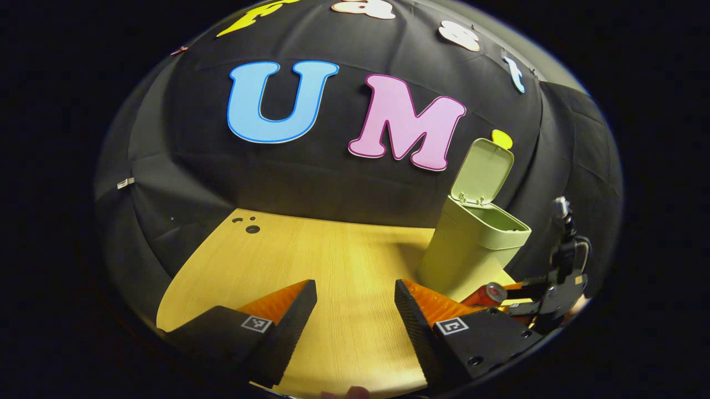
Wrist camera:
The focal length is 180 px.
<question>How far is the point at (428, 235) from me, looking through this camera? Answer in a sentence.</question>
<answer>The distance from the camera to the point at (428, 235) is 0.724 m.</answer>
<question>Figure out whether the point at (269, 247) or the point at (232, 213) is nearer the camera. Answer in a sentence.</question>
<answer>Depth-wise, of the point at (232, 213) and the point at (269, 247), the nearer is the point at (269, 247).</answer>
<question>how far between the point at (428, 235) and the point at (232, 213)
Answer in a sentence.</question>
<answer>The estimated distance from the point at (232, 213) to the point at (428, 235) is 0.849 m.</answer>
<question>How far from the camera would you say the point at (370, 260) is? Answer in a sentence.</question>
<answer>The camera's distance to the point at (370, 260) comes out to 0.524 m.</answer>
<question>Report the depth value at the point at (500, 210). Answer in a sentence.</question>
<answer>The depth of the point at (500, 210) is 0.409 m.</answer>
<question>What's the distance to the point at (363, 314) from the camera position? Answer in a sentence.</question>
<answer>The range from the camera to the point at (363, 314) is 0.330 m.</answer>
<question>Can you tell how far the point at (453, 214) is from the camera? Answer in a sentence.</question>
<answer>The z-distance from the camera to the point at (453, 214) is 0.350 m.</answer>
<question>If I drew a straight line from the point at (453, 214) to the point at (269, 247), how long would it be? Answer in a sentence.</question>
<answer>A straight line from the point at (453, 214) to the point at (269, 247) would be 0.516 m long.</answer>
